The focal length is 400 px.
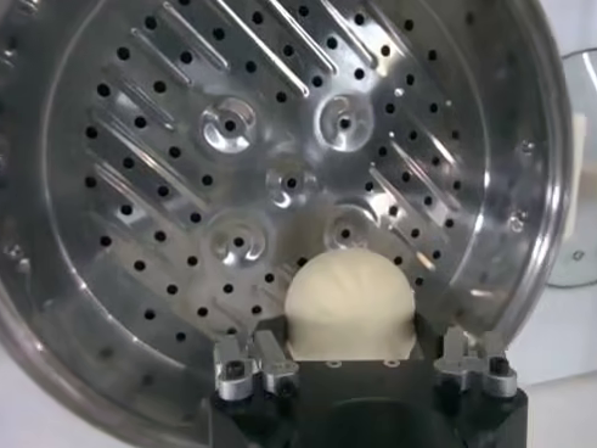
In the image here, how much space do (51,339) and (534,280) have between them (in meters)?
0.258

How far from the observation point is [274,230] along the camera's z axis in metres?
0.263

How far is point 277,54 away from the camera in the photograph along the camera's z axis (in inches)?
9.71

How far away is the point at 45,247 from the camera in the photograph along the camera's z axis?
235 mm

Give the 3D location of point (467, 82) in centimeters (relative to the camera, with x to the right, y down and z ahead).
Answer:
(11.4, -9.6, 26.2)

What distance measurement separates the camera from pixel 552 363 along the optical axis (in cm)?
50.2

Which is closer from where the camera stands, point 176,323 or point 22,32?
point 22,32

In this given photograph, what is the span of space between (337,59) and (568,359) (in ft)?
1.685

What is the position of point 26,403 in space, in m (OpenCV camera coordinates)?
(-0.264, 0.175, 0.409)

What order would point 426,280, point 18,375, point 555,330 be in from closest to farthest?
point 426,280 → point 18,375 → point 555,330

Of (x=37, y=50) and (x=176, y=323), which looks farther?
(x=176, y=323)

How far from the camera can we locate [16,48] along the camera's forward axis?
0.194 meters

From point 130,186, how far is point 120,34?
8.5 cm

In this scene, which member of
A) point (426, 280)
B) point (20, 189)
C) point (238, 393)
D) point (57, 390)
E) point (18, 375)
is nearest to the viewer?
point (238, 393)

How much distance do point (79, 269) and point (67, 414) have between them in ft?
0.830

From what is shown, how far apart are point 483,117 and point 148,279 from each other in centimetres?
24.6

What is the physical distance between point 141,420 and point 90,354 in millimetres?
47

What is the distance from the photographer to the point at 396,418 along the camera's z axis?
0.127 meters

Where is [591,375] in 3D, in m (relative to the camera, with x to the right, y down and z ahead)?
(0.410, 0.211, 0.516)

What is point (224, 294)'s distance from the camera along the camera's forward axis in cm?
26.9

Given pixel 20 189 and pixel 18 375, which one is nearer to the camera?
pixel 20 189

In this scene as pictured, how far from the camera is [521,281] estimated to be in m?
0.228

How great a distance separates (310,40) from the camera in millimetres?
248
